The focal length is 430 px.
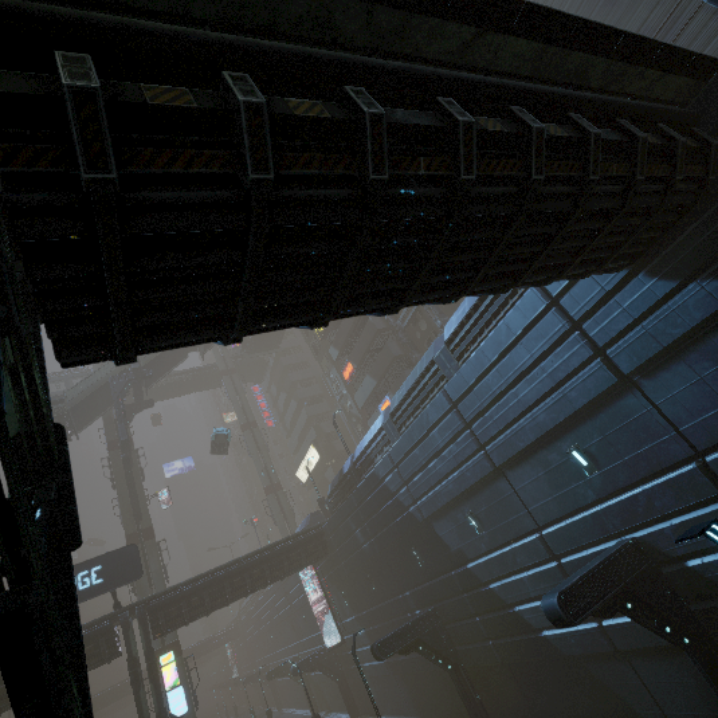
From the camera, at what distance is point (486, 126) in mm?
5497

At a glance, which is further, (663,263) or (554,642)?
(554,642)

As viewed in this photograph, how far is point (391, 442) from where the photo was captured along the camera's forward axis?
22.4m

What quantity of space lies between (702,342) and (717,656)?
755cm

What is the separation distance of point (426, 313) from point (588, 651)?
2575 centimetres

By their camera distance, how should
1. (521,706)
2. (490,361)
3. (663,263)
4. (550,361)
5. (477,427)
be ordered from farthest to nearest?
(521,706), (477,427), (490,361), (550,361), (663,263)

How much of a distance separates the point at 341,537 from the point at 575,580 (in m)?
20.4

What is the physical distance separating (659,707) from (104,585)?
82.3 feet

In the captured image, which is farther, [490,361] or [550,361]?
[490,361]

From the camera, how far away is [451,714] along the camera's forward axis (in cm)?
2241

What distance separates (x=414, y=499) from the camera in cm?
2107

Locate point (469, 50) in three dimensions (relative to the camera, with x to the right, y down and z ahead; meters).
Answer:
(1.53, -4.33, 5.98)

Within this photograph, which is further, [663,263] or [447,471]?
[447,471]

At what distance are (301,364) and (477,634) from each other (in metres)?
49.6

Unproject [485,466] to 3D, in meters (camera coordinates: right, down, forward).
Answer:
(4.68, 4.00, 16.50)

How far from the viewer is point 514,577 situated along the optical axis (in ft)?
54.1

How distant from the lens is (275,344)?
57.9 metres

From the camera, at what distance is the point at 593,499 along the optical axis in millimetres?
13331

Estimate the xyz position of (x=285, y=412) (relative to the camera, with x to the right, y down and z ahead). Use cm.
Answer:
(-1200, 857, 6872)

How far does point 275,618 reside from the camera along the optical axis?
49206mm

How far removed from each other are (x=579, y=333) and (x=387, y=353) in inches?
986

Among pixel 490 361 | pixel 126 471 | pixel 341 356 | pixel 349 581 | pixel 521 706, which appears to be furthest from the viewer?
pixel 341 356

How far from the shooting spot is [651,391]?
1134 cm
